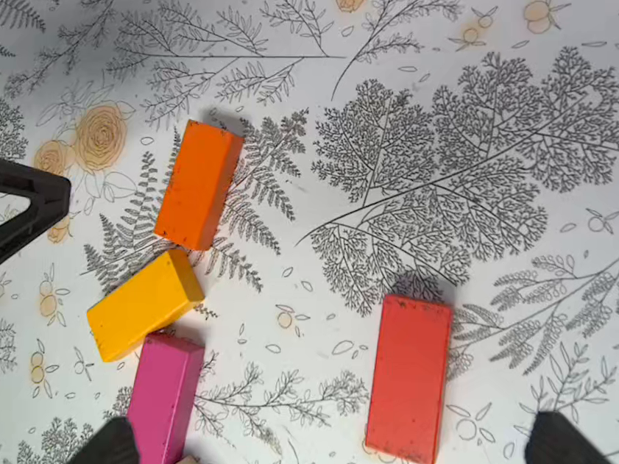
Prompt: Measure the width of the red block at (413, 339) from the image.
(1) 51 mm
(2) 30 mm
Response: 2

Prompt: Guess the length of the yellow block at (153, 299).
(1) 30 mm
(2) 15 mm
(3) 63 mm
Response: 3

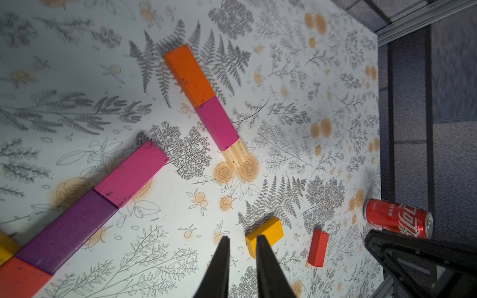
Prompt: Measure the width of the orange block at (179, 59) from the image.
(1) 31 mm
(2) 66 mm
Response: 1

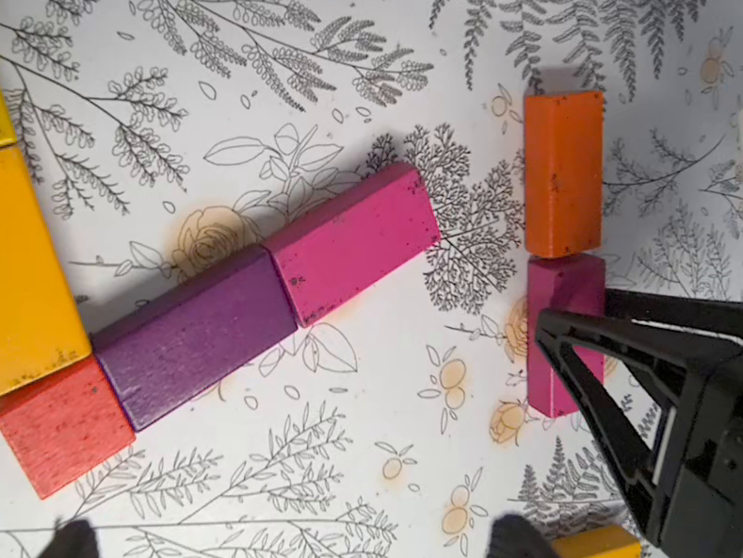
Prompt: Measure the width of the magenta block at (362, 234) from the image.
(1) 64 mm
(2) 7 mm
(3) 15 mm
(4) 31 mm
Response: 4

